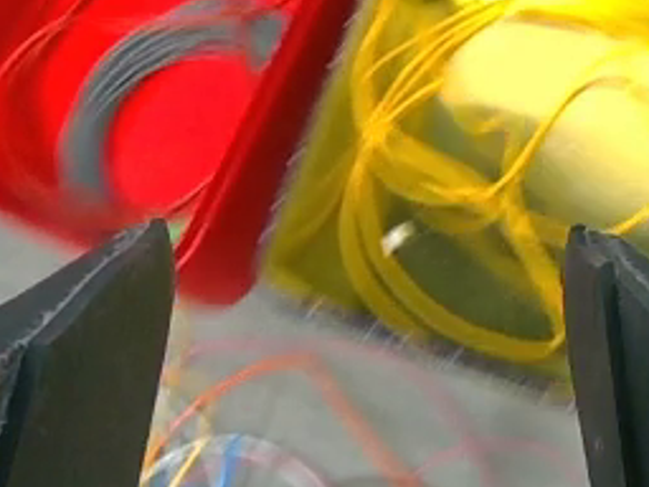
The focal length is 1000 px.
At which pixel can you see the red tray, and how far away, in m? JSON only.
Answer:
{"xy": [183, 145], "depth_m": 0.442}

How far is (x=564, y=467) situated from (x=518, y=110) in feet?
0.447

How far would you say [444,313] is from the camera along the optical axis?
0.374 meters

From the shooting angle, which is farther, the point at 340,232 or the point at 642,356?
the point at 340,232

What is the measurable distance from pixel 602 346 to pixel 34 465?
0.073 meters

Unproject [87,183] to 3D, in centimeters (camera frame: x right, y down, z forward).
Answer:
(-10.4, -2.7, 44.6)

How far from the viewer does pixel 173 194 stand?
436mm

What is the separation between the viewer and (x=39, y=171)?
0.466 metres

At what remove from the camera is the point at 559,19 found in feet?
1.289

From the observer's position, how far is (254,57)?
1.430 feet

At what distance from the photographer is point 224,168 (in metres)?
0.368

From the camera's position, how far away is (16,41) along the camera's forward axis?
1.614ft

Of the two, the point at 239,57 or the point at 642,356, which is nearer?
the point at 642,356

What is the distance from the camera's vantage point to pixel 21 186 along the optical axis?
1.516ft

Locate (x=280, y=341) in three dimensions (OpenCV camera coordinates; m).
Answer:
(-0.017, 0.038, 0.401)

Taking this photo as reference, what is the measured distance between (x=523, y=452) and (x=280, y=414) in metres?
0.095

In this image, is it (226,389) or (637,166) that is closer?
(637,166)

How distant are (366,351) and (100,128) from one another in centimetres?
16.5
